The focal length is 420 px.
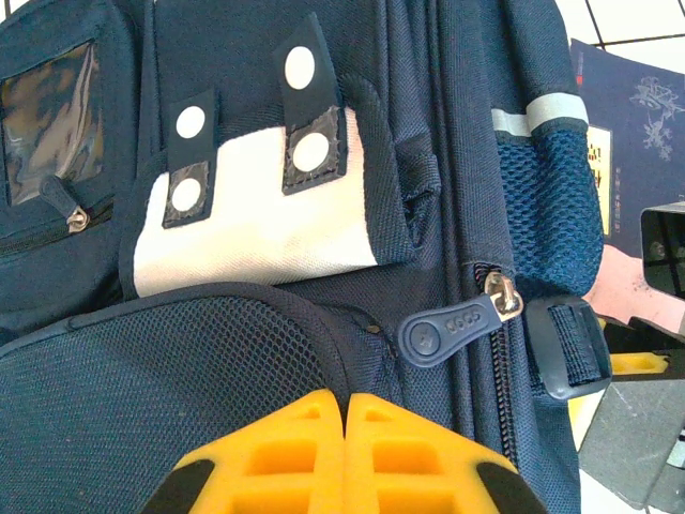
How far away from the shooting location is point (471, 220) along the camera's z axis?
13.3 centimetres

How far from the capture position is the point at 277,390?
0.368 feet

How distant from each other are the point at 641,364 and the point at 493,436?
86mm

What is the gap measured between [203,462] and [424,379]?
0.257 ft

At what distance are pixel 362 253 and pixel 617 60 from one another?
394 millimetres

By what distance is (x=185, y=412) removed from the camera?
0.122 meters

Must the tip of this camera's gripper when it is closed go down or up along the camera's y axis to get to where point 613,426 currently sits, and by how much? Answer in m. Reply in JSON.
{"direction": "down", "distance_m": 0.030}

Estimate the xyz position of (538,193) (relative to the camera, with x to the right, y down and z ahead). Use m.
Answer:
(0.074, -0.025, 0.157)

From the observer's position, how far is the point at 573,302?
0.486 feet

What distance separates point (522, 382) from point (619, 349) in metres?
0.122

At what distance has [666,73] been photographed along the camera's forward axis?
1.282 feet

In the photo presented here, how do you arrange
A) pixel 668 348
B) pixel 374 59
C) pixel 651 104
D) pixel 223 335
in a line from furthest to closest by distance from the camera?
1. pixel 651 104
2. pixel 668 348
3. pixel 374 59
4. pixel 223 335

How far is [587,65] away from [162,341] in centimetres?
41.5

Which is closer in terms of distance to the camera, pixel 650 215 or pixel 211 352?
pixel 211 352

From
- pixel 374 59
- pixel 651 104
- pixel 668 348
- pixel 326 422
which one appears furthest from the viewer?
pixel 651 104

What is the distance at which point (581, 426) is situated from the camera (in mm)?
161

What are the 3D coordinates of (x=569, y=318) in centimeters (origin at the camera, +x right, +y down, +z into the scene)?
(7.9, 2.0, 14.5)

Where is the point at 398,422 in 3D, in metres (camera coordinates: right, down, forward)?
(0.011, 0.030, 0.077)

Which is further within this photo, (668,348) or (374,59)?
(668,348)

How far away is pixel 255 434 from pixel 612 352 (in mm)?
210

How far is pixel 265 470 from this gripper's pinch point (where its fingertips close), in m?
0.026

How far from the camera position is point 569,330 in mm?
144

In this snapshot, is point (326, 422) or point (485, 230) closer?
point (326, 422)

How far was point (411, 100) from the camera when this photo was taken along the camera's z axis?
5.70 inches

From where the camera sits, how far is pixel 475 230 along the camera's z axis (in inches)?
5.20

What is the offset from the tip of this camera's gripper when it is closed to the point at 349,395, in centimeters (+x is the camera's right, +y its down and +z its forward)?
(0.1, -0.4, -0.1)

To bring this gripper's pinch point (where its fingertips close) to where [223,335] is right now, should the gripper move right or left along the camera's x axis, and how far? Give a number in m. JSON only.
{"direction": "left", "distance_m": 0.035}
